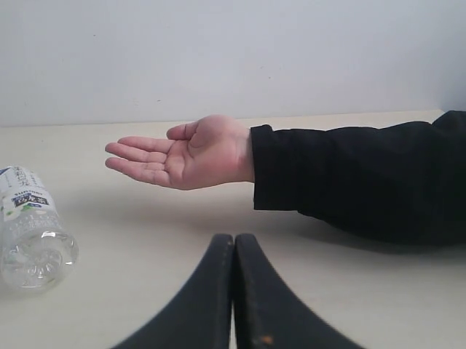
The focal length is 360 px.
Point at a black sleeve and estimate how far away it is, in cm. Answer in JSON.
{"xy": [389, 185], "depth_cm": 32.7}
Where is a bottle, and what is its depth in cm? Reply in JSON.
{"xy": [39, 254], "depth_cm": 33.6}
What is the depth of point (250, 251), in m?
0.102
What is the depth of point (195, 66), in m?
0.645
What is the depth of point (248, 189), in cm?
49.5
